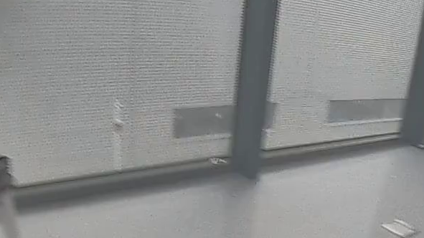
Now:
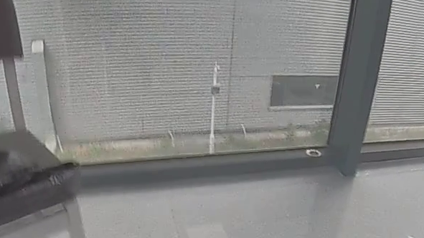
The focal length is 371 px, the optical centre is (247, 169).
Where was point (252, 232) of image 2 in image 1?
[171, 235]
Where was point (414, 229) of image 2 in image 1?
[319, 217]
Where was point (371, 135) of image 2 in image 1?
[269, 142]
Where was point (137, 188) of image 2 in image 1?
[55, 209]
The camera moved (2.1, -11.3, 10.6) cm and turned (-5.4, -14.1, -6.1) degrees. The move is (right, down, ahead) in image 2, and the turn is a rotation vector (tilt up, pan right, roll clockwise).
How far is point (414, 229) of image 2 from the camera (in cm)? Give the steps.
Match in image 1: (319, 217)
Lens distortion: too large to triangulate
Depth ≈ 132.4 cm
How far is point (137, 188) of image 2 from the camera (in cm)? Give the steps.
Match in image 1: (55, 209)
Lens distortion: too large to triangulate
Depth ≈ 141.2 cm
